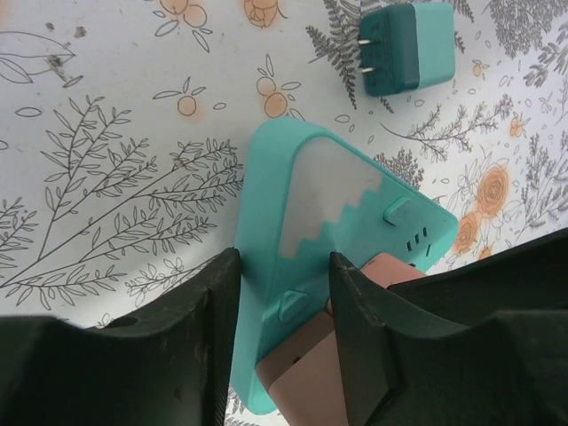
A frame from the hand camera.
From the tips of the fingers, how far is it to the strip at (267, 196)? [mm] Answer: 32 mm.
Gripper pointing at the loose teal plug at (404, 49) with under 38 mm of offset from its axis? Reply YES or NO. Answer: NO.
Would you say the pink plug at (306, 374) is less than 30 mm from the gripper's fingertips? Reply YES or NO. Answer: NO.
Looking at this photo, what's the depth of the loose teal plug at (404, 49)? [mm] Answer: 167 mm.
